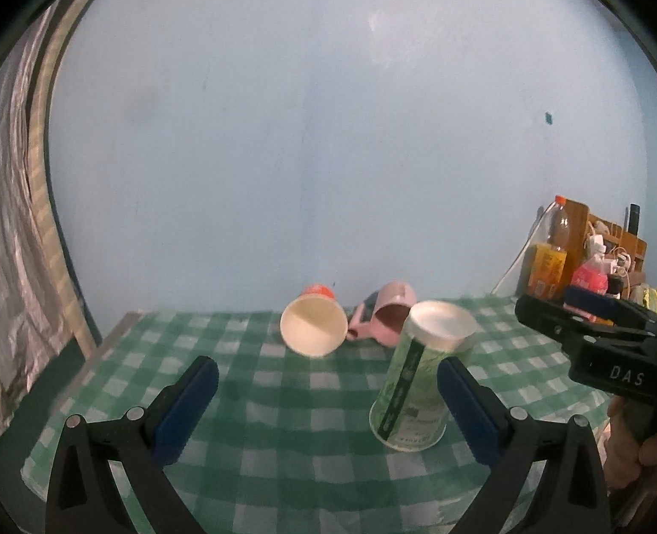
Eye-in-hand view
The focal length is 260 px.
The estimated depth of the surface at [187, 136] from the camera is 35.1 centimeters.
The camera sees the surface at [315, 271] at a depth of 45.7 centimeters.
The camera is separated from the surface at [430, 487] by 17.3 centimeters.
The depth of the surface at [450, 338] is 18.0 centimeters.
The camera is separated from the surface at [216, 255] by 43.0 centimeters.
